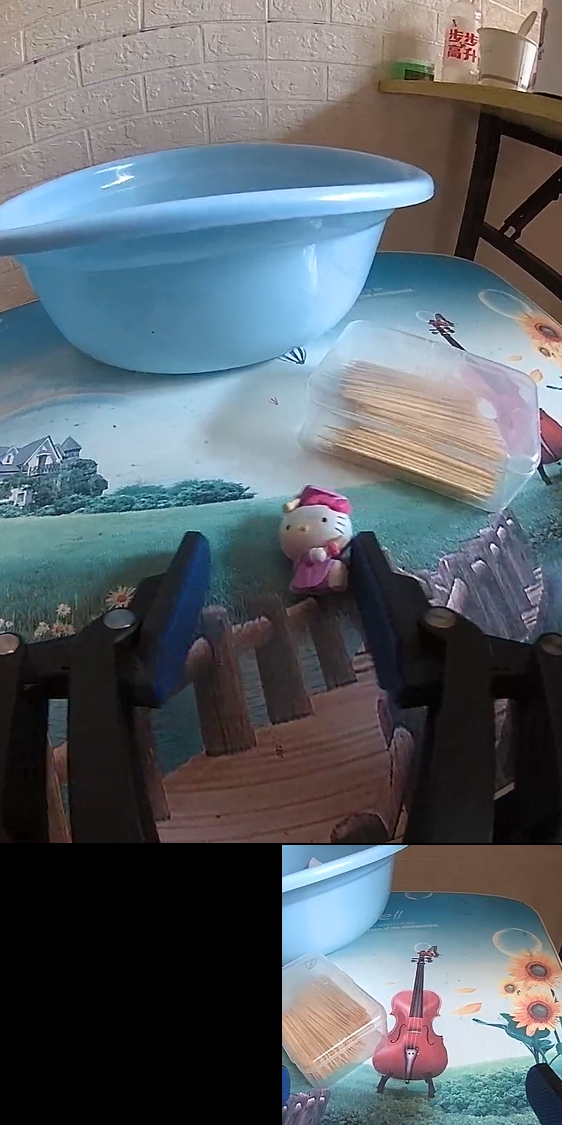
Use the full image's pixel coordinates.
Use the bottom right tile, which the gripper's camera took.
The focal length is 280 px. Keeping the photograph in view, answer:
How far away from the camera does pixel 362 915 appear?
233 millimetres

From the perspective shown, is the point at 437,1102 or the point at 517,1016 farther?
the point at 517,1016

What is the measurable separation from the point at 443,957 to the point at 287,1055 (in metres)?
0.149

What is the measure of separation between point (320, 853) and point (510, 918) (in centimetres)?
26.2

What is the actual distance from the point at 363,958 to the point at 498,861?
567 mm

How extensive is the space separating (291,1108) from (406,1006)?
10.5 centimetres

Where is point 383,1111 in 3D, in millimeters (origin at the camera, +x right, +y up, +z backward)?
(-20, -70, -143)

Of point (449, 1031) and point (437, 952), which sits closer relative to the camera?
point (449, 1031)

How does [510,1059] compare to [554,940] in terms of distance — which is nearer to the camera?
[510,1059]

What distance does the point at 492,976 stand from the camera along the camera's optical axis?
22.2cm

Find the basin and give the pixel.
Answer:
(297, 892)

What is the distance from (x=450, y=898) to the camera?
0.325m

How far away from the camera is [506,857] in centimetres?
64.6

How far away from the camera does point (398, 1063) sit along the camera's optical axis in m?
0.166

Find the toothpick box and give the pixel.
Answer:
(320, 1018)

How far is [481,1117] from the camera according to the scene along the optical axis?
139 millimetres

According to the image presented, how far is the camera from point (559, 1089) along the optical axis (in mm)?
84

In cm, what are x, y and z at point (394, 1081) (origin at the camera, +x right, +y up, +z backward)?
(-1.6, -5.7, -15.8)

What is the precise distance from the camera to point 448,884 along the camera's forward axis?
2.384 ft
